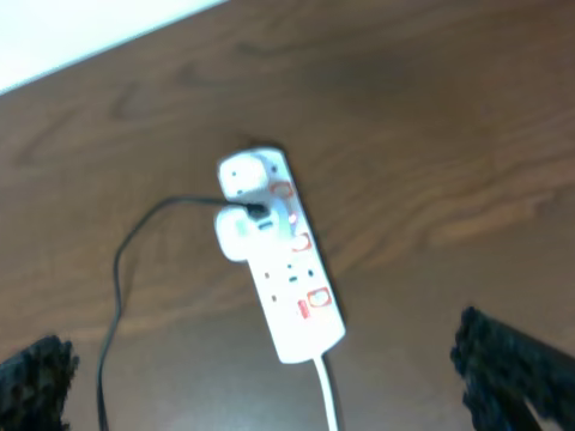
Less than 0.2 m between the lens and point (223,326)? Answer yes or no.

no

Looking at this photo, what's the depth of point (383,101)? [metres]

0.421 m

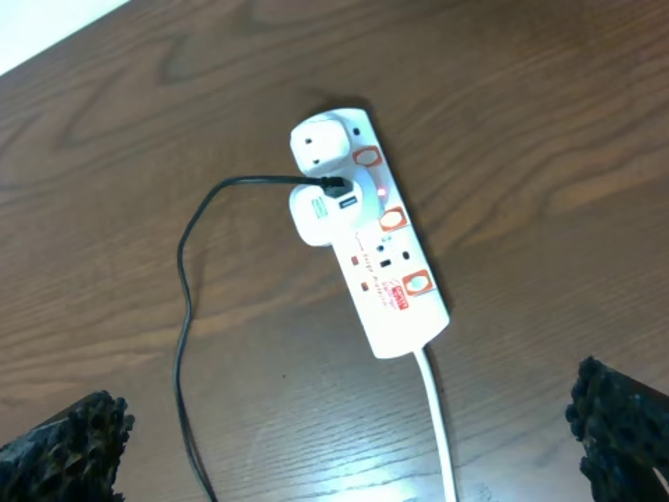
Less than 0.3 m between the lens and point (344,399)? Answer yes or no.

no

Looking at this photo, what's the depth of point (566,77)? [metres]

0.360 m

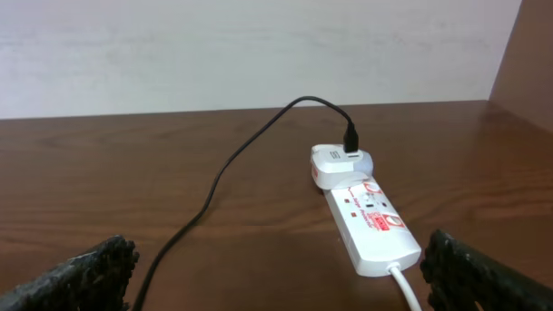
Less than 0.3 m between the lens and point (162,57)? Answer yes or no.

no

Looking at this photo, what's the depth of point (429,170)? [metres]

0.429 m

